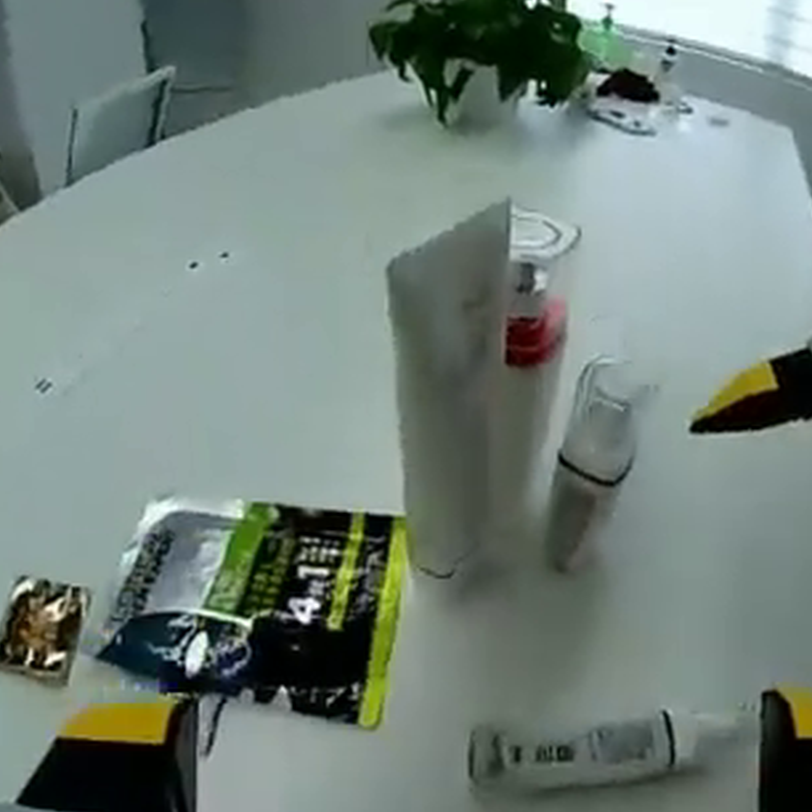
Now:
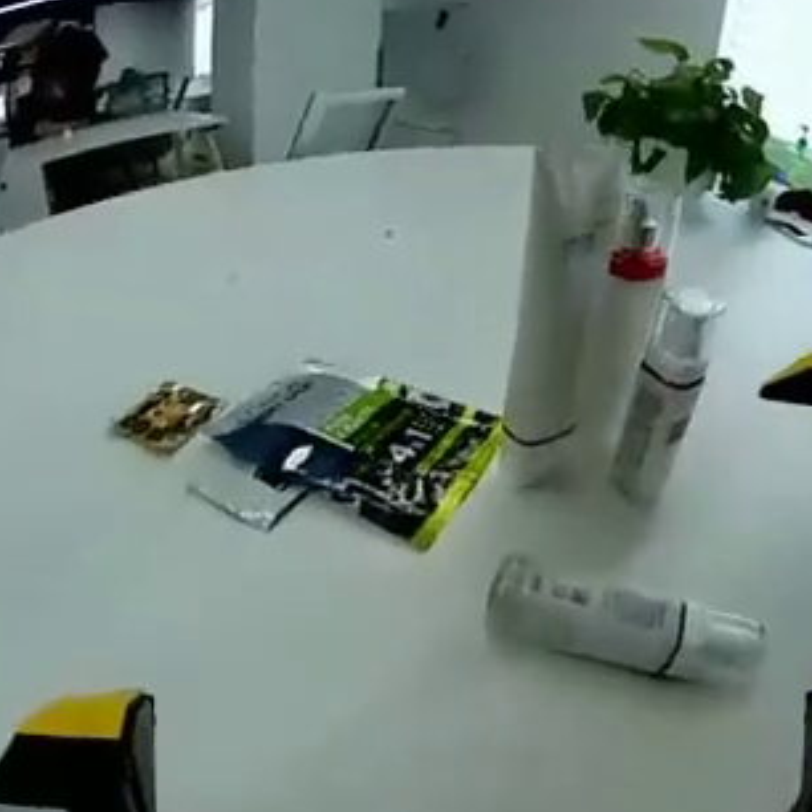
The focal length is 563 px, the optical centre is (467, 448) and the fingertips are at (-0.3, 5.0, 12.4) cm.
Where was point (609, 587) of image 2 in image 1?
[589, 727]
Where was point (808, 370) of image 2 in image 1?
[746, 397]
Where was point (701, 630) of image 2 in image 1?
[691, 740]
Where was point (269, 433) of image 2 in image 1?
[154, 631]
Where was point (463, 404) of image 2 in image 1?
[346, 512]
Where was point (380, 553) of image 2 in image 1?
[329, 745]
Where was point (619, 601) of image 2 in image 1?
[604, 741]
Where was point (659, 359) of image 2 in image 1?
[580, 452]
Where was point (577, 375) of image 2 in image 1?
[486, 479]
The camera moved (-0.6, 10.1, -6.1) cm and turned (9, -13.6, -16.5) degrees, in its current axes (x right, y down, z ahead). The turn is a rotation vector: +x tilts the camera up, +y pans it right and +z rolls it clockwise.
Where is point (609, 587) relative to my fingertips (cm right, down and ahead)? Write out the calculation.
Same point in image 1: (589, 727)
Lens distortion: too large to triangulate
Estimated depth ≈ 23.2 cm
Right of the camera ≈ 6.1 cm
Down from the camera ≈ 6.0 cm
Offset = (right, down, depth) - fingertips = (6.1, 6.0, 23.2) - (-0.3, 5.0, 12.4) = (6.4, 1.0, 10.8) cm
Between the fingers? no
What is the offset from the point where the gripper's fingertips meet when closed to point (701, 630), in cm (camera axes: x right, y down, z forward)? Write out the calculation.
Same point in image 1: (691, 740)
Lens distortion: too large to triangulate
Estimated depth ≈ 21.6 cm
Right of the camera ≈ 10.0 cm
Down from the camera ≈ 7.7 cm
Offset = (right, down, depth) - fingertips = (10.0, 7.7, 21.6) - (-0.3, 5.0, 12.4) = (10.3, 2.7, 9.2) cm
Between the fingers? no
